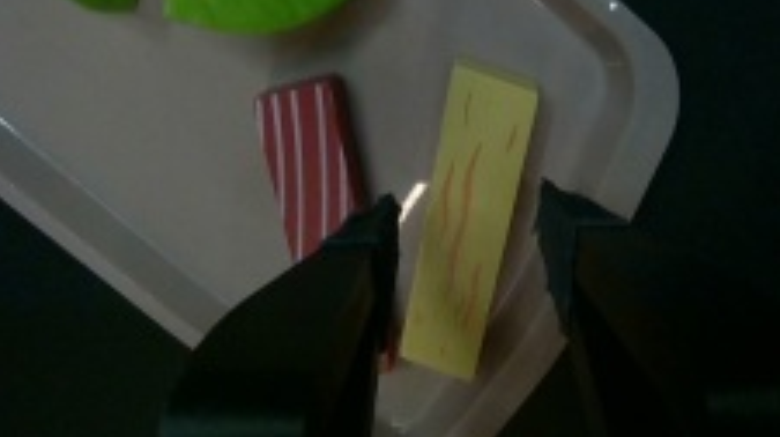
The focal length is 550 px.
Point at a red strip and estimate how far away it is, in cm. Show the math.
Location: (317, 164)
Endpoints: (271, 175), (360, 158)
Size in the image = √((360 - 271)² + (175 - 158)²) = 91 px
True size ≈ 2.7 cm
Distance = focal length × true size / size in the image = 550 × 2.7 / 91 = 16.3 cm
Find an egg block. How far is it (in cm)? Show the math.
Location: (469, 213)
Endpoints: (427, 214), (509, 229)
Size in the image = √((509 - 427)² + (229 - 214)²) = 83 px
True size ≈ 2.5 cm
Distance = focal length × true size / size in the image = 550 × 2.5 / 83 = 16.6 cm
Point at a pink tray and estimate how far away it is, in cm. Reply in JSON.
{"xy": [604, 39], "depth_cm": 15.3}
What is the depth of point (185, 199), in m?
0.18
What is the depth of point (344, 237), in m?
0.12
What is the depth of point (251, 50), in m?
0.17
